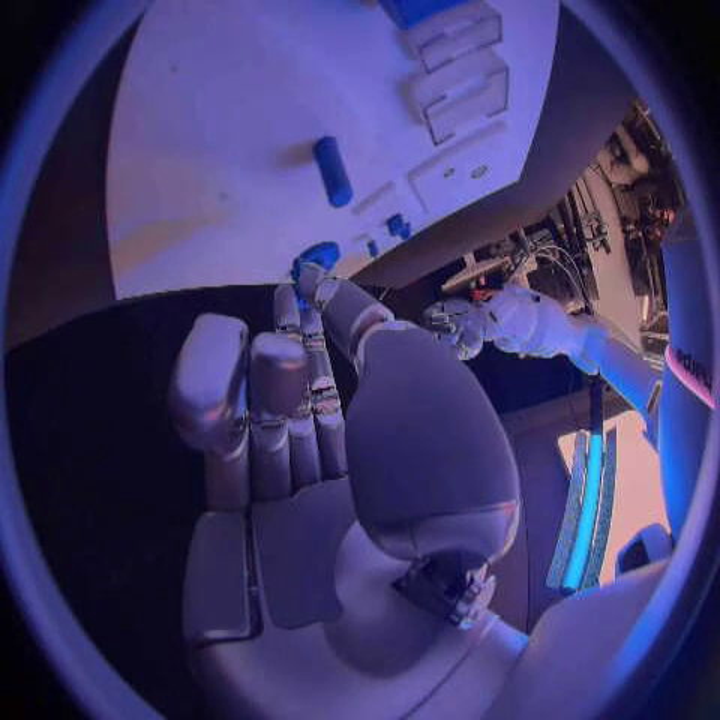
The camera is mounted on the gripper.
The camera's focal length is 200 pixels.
What's farther from the viewpoint: the spot at (416,209) or the spot at (380,180)?
Answer:
the spot at (416,209)
What's farther from the viewpoint: the spot at (513,423) or the spot at (362,140)?
Answer:
the spot at (513,423)
What's farther from the viewpoint: the spot at (504,416) or the spot at (317,146)?
Answer:
the spot at (504,416)
camera to the spot at (207,182) distance pls
I need it in mm.
Answer:
roughly 89 millimeters
